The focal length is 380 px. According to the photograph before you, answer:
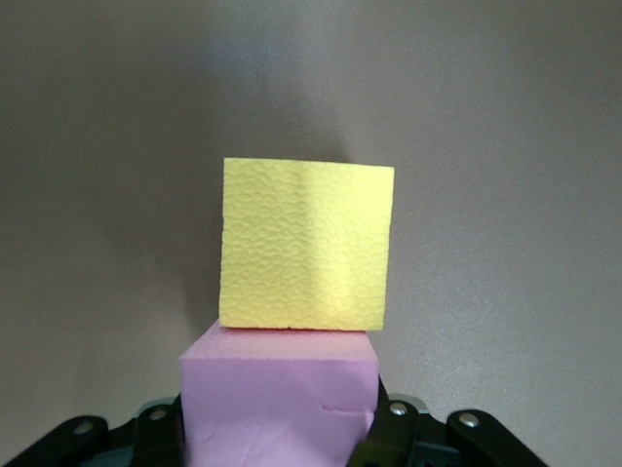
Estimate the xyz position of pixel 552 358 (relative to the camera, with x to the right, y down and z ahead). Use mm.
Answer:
(126, 65, 194)

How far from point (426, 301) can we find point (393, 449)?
0.115 meters

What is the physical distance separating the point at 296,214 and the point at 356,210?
22 mm

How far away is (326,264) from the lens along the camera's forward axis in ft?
0.449

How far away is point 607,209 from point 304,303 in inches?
6.46

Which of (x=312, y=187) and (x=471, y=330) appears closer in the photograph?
(x=312, y=187)

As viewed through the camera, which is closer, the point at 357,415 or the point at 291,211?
the point at 357,415

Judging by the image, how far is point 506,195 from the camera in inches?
7.45

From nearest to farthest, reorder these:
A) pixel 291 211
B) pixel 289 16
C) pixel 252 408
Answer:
pixel 252 408 → pixel 291 211 → pixel 289 16

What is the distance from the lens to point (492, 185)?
7.45 inches

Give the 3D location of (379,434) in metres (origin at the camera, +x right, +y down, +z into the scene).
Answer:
(0.018, 0.053, 0.099)

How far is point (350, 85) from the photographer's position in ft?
0.622

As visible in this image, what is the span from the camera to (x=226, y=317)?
0.136 m

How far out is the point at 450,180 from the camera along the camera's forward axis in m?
0.190

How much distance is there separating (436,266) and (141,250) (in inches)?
6.11

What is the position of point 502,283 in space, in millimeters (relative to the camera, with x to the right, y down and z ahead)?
(99, 26, 193)

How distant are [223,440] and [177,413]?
0.056 ft

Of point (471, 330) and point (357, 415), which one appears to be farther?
point (471, 330)

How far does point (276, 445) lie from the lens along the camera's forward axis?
4.22 inches

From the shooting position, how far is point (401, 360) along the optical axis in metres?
0.199

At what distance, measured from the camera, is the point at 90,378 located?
20.8cm

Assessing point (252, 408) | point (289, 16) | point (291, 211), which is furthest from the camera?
point (289, 16)

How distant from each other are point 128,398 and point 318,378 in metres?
0.152
